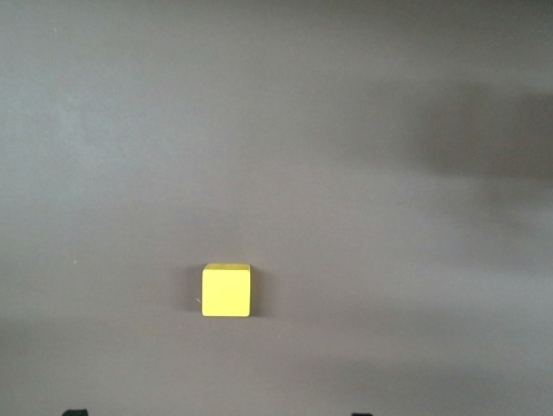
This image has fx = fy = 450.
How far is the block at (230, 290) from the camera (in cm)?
45.9
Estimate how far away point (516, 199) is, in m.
0.483
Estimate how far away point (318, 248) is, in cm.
49.7
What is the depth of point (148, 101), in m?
0.484
